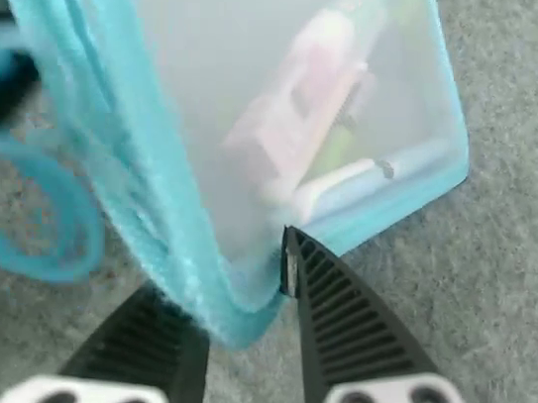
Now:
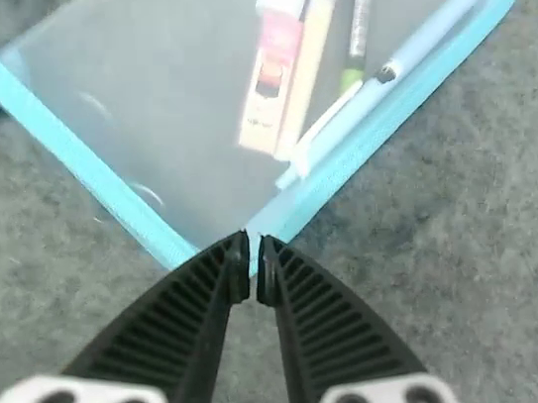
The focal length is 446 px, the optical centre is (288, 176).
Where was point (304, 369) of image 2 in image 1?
on the gripper
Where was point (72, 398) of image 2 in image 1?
on the gripper
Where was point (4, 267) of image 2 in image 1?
out of view
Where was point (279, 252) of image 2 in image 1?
on the gripper
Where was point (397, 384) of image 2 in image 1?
on the gripper
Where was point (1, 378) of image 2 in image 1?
out of view
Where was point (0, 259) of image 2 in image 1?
out of view
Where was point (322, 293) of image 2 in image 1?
on the gripper
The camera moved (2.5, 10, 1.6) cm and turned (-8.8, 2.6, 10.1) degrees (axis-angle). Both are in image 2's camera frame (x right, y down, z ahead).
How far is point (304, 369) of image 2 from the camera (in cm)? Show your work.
In image 1: it moves with the camera, so can't triangulate
Depth: about 8.3 cm
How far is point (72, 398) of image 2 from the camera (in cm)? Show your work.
In image 1: it moves with the camera, so can't triangulate
Depth: about 7.1 cm
